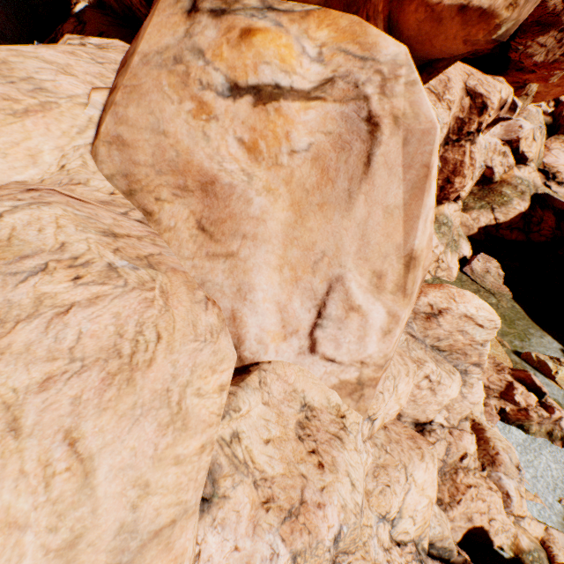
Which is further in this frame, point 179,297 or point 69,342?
point 179,297

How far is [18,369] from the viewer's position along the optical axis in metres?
2.08

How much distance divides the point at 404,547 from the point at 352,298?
4.18 m

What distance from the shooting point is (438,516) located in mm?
5492

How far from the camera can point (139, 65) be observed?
4.45 metres

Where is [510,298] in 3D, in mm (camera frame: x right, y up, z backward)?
(15940, -1136, -19656)

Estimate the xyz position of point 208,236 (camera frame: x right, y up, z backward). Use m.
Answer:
(-1.09, 0.67, -4.16)

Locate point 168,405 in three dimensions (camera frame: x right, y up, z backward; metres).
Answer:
(-0.93, -1.02, -2.31)

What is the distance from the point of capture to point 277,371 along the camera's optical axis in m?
3.89

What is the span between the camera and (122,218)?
13.7 ft

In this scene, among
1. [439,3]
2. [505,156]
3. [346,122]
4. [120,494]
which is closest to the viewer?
[120,494]

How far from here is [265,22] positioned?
13.0 feet

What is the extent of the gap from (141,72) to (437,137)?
446cm

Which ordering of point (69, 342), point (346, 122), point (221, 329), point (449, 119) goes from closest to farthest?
1. point (69, 342)
2. point (221, 329)
3. point (346, 122)
4. point (449, 119)

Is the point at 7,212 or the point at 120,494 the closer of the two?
the point at 120,494

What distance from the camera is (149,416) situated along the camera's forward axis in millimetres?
2219

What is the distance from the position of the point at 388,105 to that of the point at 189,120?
2759mm

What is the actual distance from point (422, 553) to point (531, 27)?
84.7 feet

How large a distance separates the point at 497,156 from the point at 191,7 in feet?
105

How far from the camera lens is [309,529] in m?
2.79

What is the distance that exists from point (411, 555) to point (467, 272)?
2075 cm

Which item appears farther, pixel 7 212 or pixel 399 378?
pixel 399 378

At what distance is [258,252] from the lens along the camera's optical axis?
3914mm
